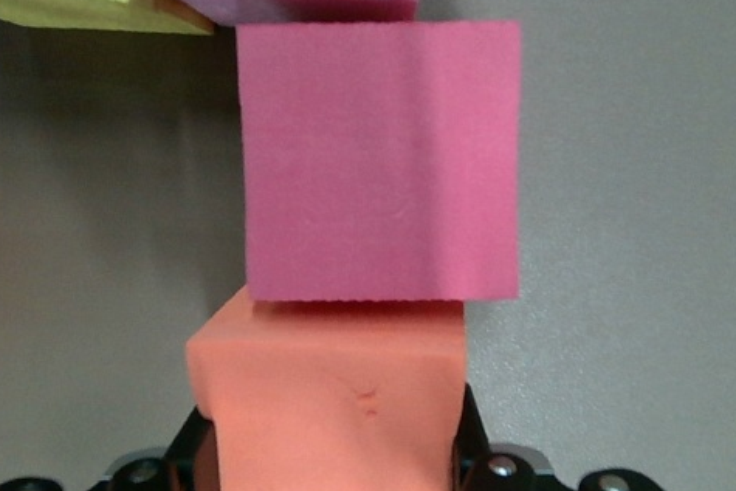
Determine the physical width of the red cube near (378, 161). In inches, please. 2.3 inches.
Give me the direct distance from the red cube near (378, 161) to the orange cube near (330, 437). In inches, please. 2.4 inches.
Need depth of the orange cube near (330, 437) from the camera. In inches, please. 5.0 inches.
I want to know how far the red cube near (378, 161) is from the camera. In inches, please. 5.0 inches.
